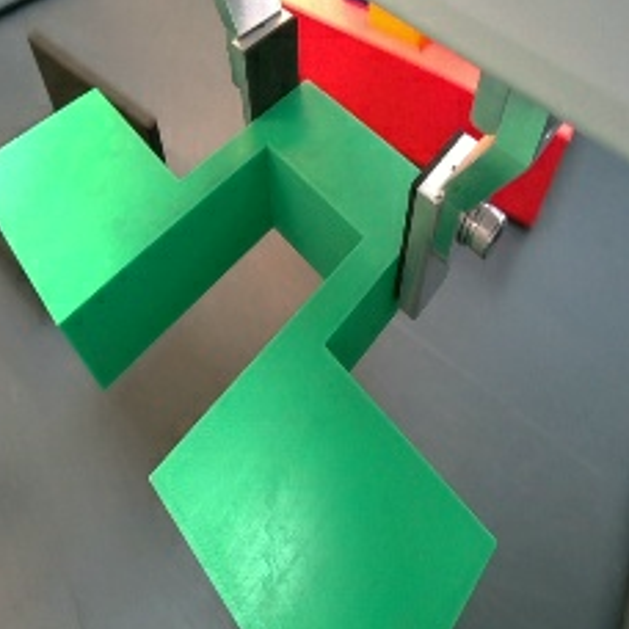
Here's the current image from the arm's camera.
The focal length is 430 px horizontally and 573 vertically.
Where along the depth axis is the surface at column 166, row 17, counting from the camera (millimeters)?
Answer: Approximately 391 mm
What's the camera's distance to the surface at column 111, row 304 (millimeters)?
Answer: Approximately 131 mm
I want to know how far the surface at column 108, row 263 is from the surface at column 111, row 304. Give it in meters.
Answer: Approximately 0.010 m
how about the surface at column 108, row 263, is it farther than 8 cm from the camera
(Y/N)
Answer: Y
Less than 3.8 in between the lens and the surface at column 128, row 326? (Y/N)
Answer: N
